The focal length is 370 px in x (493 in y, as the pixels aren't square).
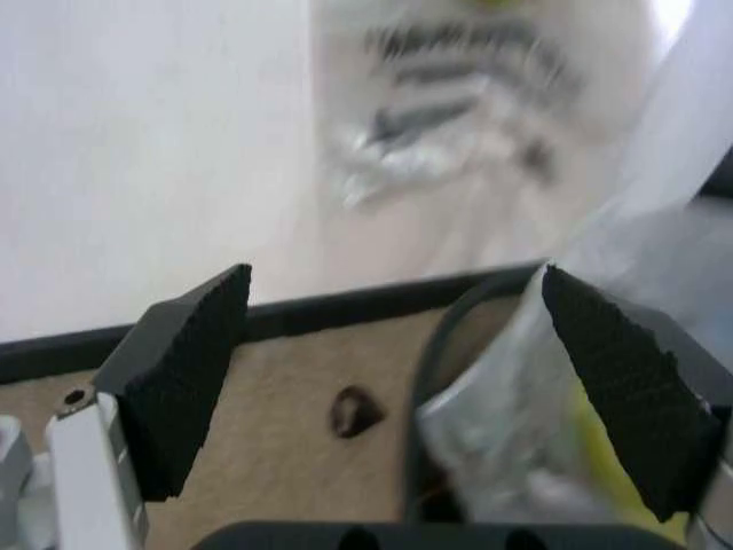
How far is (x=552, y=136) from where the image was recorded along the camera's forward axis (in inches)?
13.05

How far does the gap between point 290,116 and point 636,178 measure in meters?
0.498

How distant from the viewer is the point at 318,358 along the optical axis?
0.505 metres

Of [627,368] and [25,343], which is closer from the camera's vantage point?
[627,368]

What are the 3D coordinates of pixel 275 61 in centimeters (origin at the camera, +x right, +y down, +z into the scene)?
(-7.4, -13.4, 30.5)

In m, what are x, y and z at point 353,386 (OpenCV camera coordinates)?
(-0.015, 0.108, 0.490)

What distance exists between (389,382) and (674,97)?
1.463 feet

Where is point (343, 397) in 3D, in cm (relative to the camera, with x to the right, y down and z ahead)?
(-2.8, 11.6, 48.0)

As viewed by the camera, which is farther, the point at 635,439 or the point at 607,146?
the point at 607,146

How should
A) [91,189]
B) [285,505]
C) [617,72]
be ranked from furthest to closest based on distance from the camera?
1. [285,505]
2. [91,189]
3. [617,72]

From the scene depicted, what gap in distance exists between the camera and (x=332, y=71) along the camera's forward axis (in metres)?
0.318

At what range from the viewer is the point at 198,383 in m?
0.095

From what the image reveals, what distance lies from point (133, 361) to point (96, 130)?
305 millimetres

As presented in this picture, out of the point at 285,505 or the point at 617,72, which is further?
the point at 285,505

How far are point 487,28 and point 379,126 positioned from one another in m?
0.114

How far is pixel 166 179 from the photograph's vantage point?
343 mm

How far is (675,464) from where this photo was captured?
0.076 m

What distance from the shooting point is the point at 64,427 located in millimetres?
66

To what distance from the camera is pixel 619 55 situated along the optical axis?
25.9 cm

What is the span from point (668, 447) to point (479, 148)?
0.368 m

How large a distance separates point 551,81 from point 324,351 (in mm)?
354

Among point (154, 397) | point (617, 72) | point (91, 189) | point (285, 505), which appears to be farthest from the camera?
point (285, 505)

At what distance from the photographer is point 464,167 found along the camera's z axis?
427 mm
